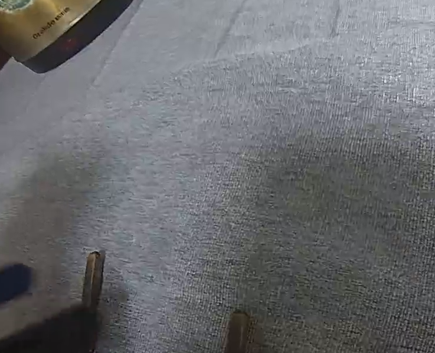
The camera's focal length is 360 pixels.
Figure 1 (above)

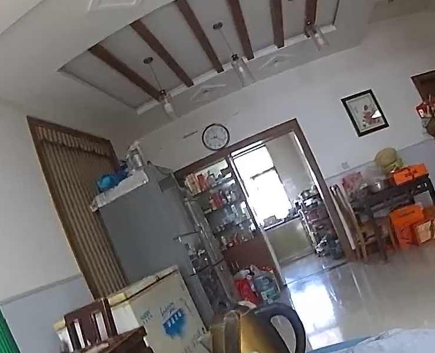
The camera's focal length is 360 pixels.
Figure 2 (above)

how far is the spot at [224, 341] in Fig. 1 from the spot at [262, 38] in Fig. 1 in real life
7.0 in
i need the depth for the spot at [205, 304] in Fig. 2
115.9 in
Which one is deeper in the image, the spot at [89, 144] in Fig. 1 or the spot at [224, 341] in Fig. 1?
the spot at [89, 144] in Fig. 1
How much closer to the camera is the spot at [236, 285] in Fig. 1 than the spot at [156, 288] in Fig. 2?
81.9 in
